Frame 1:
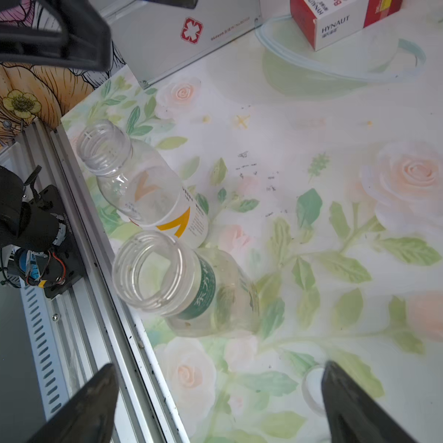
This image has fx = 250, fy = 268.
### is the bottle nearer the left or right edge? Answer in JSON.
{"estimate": "left"}

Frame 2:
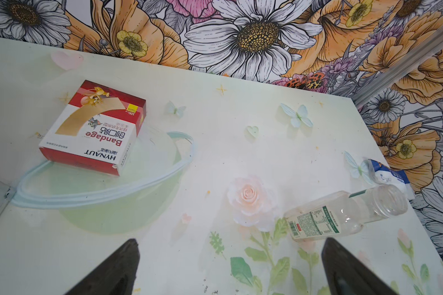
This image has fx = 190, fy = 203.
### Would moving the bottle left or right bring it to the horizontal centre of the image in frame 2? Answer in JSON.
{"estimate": "left"}

